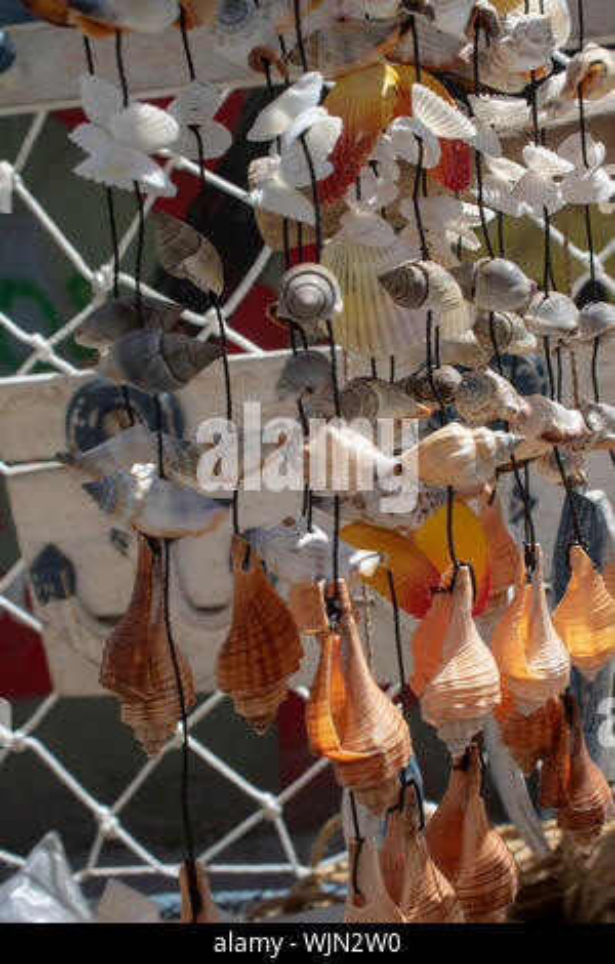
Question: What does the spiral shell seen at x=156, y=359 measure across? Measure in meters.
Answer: 0.024 m.

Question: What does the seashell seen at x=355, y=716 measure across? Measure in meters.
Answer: 0.037 m.

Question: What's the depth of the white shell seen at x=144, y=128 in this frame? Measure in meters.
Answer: 0.639 m.

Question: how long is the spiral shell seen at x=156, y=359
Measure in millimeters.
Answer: 50 mm.

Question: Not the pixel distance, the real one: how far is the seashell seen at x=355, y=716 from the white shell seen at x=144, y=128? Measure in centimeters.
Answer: 25.1 cm.

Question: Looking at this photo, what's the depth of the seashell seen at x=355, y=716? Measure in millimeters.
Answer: 676 mm.

